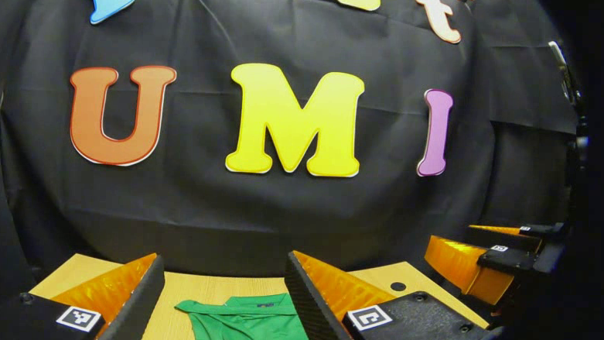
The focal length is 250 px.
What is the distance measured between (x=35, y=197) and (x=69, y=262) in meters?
0.235

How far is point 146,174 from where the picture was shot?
0.488m

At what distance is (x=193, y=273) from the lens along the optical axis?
1.847 ft

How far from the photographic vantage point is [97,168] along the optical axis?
441mm

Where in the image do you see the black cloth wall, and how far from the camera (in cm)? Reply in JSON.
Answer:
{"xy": [198, 198], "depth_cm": 53.4}

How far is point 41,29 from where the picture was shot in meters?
0.274

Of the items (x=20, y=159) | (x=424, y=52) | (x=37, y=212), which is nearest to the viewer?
(x=20, y=159)

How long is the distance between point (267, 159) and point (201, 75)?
27.7cm

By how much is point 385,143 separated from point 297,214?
0.323 metres

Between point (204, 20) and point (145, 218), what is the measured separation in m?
0.594

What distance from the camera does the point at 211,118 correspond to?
1.710 ft

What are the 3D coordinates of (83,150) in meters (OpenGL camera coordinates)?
(-0.517, 0.048, -0.422)

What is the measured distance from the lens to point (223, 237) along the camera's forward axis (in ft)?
1.861

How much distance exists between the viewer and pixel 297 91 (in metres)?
0.577

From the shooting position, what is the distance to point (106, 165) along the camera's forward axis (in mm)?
449

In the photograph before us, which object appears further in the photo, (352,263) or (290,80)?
(352,263)

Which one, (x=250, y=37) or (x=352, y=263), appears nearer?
(x=250, y=37)

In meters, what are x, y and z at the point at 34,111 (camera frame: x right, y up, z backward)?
(-0.664, 0.169, -0.329)
